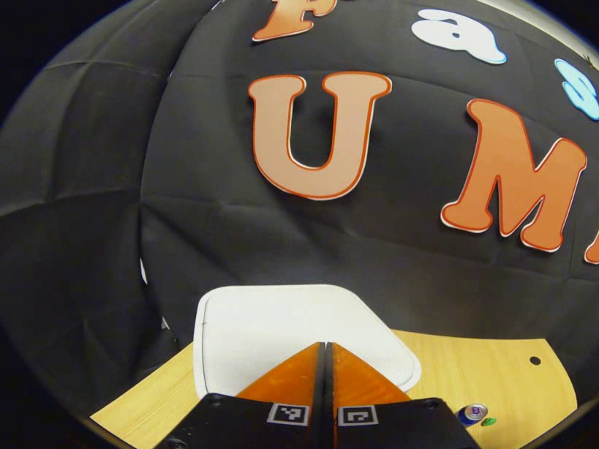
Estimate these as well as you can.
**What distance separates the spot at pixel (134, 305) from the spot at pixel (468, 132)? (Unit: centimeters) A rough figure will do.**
112

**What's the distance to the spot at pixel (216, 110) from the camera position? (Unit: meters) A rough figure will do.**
0.53

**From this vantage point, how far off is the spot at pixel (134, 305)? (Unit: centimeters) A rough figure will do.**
64

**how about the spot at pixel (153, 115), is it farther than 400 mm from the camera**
Yes

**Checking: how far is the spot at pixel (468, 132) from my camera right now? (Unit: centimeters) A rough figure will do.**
34

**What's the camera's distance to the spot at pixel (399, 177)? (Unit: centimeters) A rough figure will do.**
43

